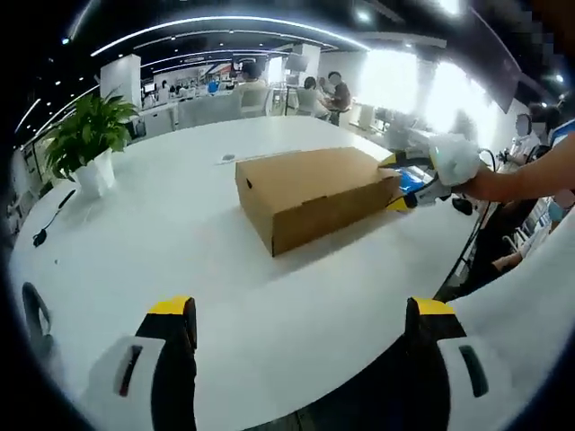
**Give the depth of point (429, 319) relative to the camera. Give it in inches. Format: JSON**
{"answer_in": 2.8}

**Please tell me whether point (263, 99) or point (286, 119) is farther from the camera. Format: JSON**
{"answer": "point (263, 99)"}

**What's the z-distance of point (365, 106) from the camera in inches? Format: JSON**
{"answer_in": 145.1}

